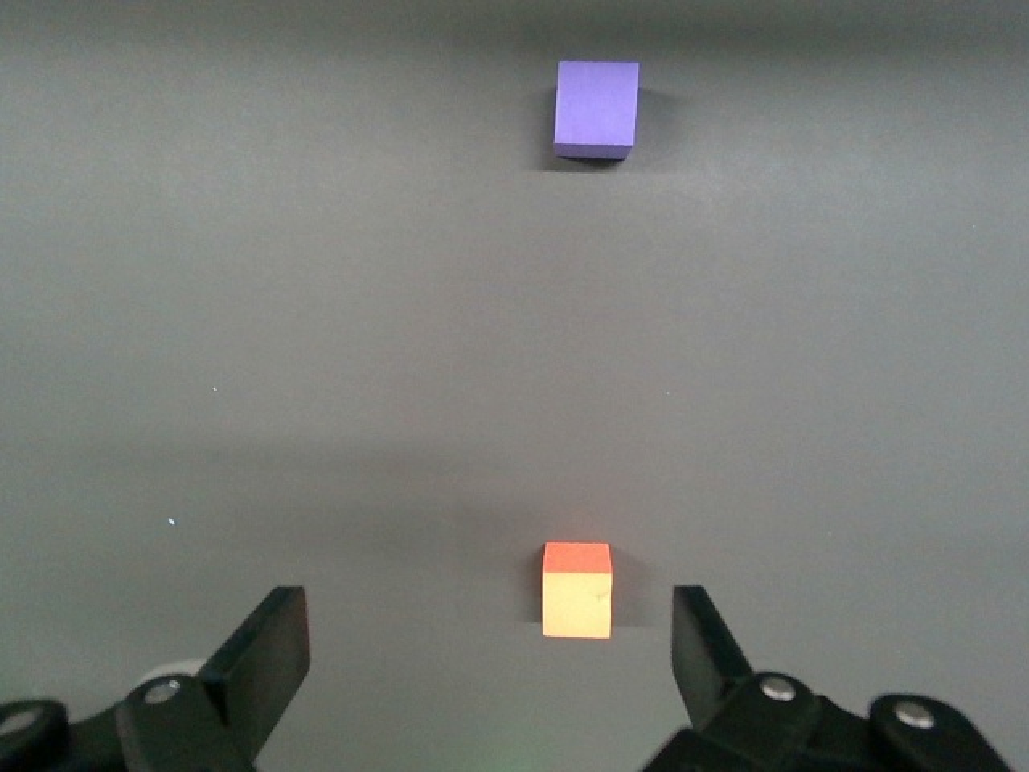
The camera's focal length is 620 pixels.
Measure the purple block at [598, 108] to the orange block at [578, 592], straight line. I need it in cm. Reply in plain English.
Just about 39.8 cm.
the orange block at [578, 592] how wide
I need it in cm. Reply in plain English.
Best guess: 6.2 cm.
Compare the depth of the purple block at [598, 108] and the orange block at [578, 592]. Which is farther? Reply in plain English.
That would be the orange block.
